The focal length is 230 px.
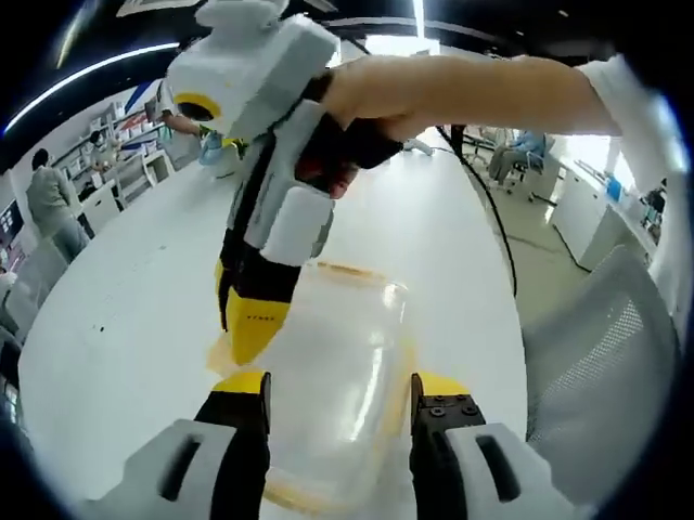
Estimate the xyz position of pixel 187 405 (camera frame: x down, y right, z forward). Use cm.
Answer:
(14.2, -16.1, 16.3)

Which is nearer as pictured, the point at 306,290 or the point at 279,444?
the point at 279,444

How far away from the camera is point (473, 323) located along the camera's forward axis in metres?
0.229

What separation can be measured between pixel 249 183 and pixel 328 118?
0.209 ft

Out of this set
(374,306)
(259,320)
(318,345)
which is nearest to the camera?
(259,320)

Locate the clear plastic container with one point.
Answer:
[338, 379]

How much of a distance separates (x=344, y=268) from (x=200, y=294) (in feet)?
0.673

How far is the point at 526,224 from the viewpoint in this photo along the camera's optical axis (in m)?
1.916

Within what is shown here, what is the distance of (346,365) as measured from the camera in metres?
0.205

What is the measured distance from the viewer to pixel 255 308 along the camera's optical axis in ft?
0.322

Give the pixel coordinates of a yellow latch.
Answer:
(225,352)

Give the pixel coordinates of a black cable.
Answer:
(503,233)

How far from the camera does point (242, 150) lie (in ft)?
2.052

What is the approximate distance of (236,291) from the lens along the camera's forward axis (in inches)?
3.77

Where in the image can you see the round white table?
[119,314]

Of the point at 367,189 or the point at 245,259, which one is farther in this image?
the point at 367,189

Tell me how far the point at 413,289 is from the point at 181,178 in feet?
3.125

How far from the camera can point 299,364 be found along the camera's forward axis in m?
0.207

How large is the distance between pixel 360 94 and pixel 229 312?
126 mm

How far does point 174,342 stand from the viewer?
0.710 feet

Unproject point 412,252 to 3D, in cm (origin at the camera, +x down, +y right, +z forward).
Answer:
(-2.2, 9.9, 32.0)

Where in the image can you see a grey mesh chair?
(607, 358)
